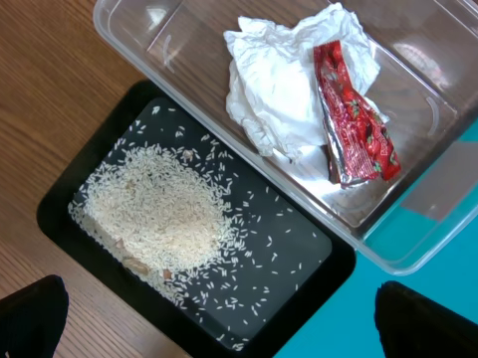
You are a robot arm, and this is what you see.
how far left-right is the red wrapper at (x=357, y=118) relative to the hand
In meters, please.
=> It's 0.118 m to the right.
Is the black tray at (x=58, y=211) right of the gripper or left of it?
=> From what I can see, left.
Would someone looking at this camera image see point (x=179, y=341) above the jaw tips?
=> No.
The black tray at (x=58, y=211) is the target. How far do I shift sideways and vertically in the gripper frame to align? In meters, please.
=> Shift 0.176 m to the left and 0.109 m down.
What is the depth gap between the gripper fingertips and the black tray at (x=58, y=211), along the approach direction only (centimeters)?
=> About 22.2 cm along the axis.
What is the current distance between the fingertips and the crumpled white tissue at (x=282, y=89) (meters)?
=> Estimated at 0.242 m.
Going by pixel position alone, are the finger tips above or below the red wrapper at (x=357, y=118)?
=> The finger tips appear below the red wrapper at (x=357, y=118) in the 2D image.
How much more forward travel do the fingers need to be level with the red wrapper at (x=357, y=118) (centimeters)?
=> Around 20.9 cm forward.
